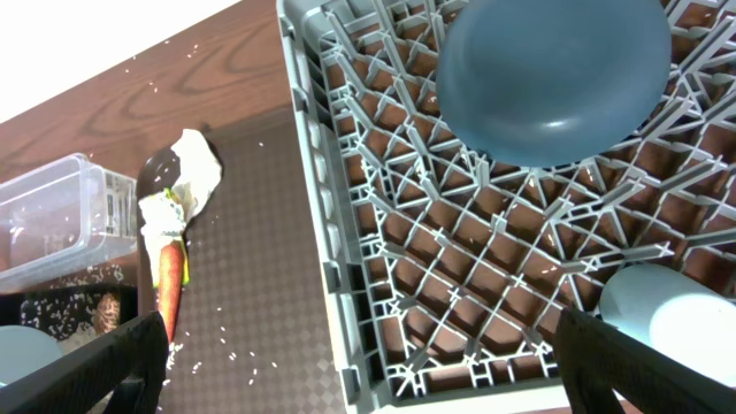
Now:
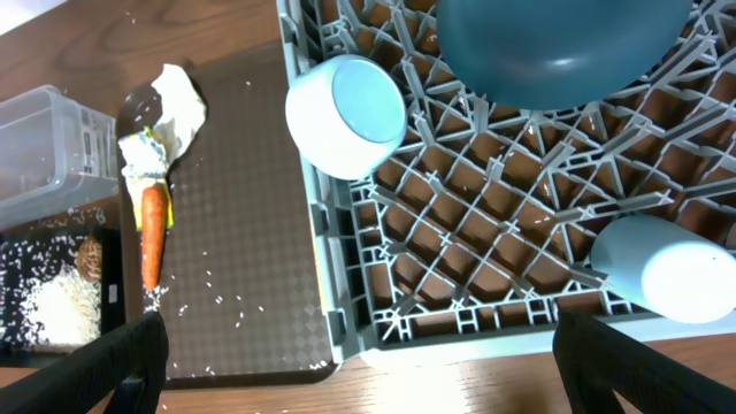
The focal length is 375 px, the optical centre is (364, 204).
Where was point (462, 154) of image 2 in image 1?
[467, 208]
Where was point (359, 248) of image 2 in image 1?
[370, 303]
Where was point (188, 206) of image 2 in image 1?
[203, 262]
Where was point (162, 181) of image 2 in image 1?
[179, 238]
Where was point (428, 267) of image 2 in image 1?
[439, 320]
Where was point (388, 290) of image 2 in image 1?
[400, 344]
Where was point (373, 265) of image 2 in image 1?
[384, 318]
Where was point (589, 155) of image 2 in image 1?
[589, 206]
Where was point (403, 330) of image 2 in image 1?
[417, 385]
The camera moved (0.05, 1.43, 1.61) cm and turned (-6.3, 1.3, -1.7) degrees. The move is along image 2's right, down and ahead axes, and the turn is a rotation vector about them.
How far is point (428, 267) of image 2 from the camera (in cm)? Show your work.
Match in image 1: (439, 320)
Lens distortion: small
With the camera's turn undone = (439, 320) rotated by (6.3, -1.3, 1.7) degrees = (425, 278)
Shift in y = 278 - 267 = 11 px
Pixels from centre = 278 - 204 = 74 px
Depth = (focal length * move down - pixels from centre * move ahead) / shift = (375 * 1.43 - 74 * 1.61) / 11 = (536.25 - 119.14) / 11 = 417.11 / 11 = 37.9 cm
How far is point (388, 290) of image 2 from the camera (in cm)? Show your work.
Match in image 1: (400, 344)
Lens distortion: small
With the camera's turn undone = (400, 344) rotated by (6.3, -1.3, 1.7) degrees = (387, 299)
Shift in y = 299 - 290 = 9 px, too small to triangulate
Depth by eye ≈ 39.9 cm
